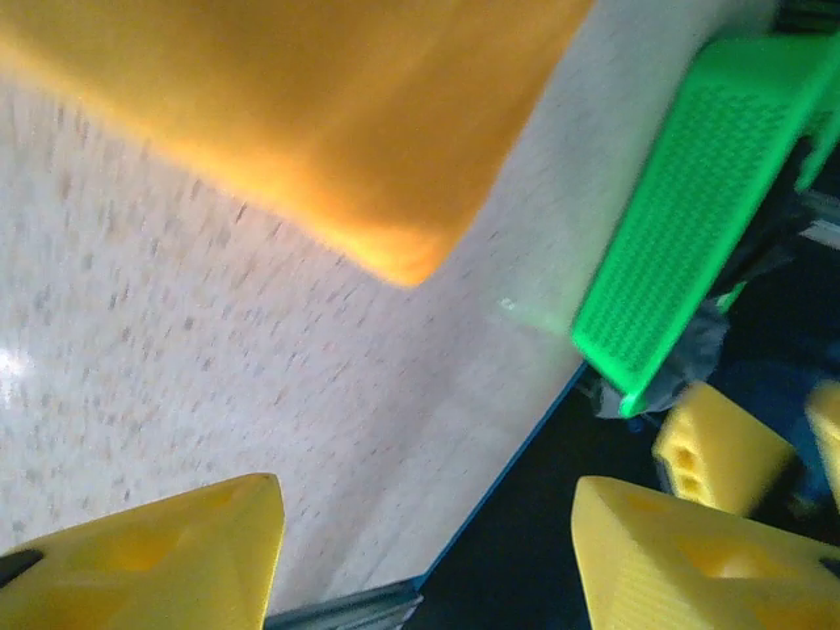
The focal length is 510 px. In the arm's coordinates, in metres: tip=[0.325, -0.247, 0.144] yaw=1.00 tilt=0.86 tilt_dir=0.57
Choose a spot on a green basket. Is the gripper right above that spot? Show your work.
Green basket: pixel (754, 95)
Where the gripper would land: (121, 217)
Error right in the picture ≈ 0.387 m
Error up in the picture ≈ -0.057 m, ignoring height (the point only appears above the landing spot because of the viewpoint)
Picture right, in the arm's axes = (cos(yaw), sin(yaw)) = (cos(1.00), sin(1.00)) = (0.540, 0.841)
Picture up, in the arm's axes = (-sin(yaw), cos(yaw)) = (-0.841, 0.540)
Move = error right * picture right + error up * picture up = 0.387 * (0.540, 0.841) + (-0.057) * (-0.841, 0.540) = (0.257, 0.295) m
New position = tip + move = (0.325, -0.247) + (0.257, 0.295) = (0.582, 0.048) m
Length of the move = sqrt(0.257^2 + 0.295^2) = 0.391 m
Lined up (within 0.02 m)? 0.391 >= 0.02, so no
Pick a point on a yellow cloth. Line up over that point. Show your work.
Yellow cloth: pixel (369, 118)
Where the gripper would land: (121, 217)
Error right in the picture ≈ 0.066 m
Error up in the picture ≈ 0.022 m
Picture right, in the arm's axes = (cos(yaw), sin(yaw)) = (cos(1.00), sin(1.00)) = (0.540, 0.841)
Picture up, in the arm's axes = (-sin(yaw), cos(yaw)) = (-0.841, 0.540)
Move = error right * picture right + error up * picture up = 0.066 * (0.540, 0.841) + 0.022 * (-0.841, 0.540) = (0.017, 0.067) m
New position = tip + move = (0.325, -0.247) + (0.017, 0.067) = (0.342, -0.180) m
Length of the move = sqrt(0.017^2 + 0.067^2) = 0.069 m
Already lined up (within 0.02 m)? 0.069 >= 0.02, so no
